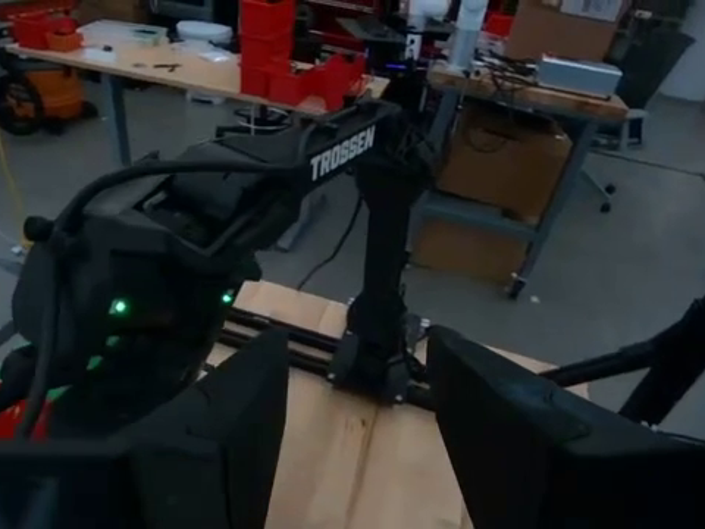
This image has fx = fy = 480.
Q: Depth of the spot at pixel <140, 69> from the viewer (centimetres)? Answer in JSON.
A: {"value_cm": 219.8}
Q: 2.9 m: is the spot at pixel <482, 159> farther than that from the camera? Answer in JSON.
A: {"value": false}
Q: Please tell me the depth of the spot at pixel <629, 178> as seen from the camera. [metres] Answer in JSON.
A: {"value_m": 4.315}
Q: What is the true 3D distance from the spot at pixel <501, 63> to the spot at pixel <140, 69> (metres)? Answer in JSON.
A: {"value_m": 1.680}
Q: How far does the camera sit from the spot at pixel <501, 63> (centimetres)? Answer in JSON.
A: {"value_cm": 218.9}
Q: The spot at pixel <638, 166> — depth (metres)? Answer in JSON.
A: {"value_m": 4.610}
